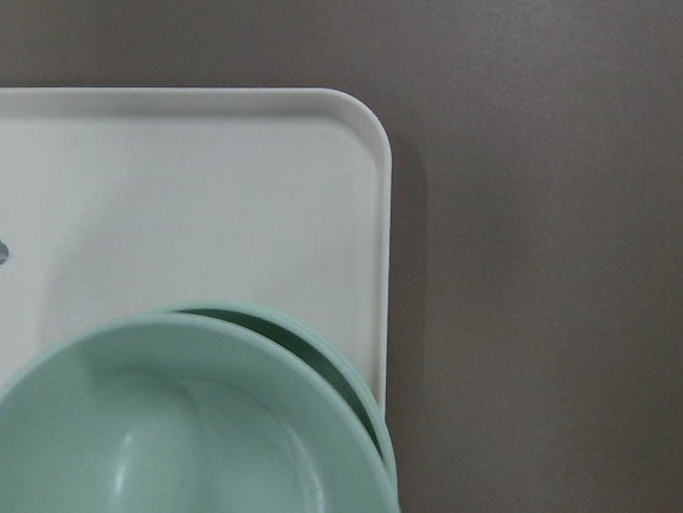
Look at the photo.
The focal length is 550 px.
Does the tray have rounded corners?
Yes, the visible one is rounded.

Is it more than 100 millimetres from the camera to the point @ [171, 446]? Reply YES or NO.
YES

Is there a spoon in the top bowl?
No, there's no spoon visible in the top bowl.

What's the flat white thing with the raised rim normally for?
It's a tray, normally used for carrying or serving food and dishes.

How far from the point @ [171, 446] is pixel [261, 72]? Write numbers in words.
one hundred seventy-five millimetres

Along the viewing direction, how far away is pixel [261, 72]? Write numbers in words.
two hundred seventy-one millimetres

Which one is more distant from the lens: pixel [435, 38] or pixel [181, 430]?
pixel [435, 38]

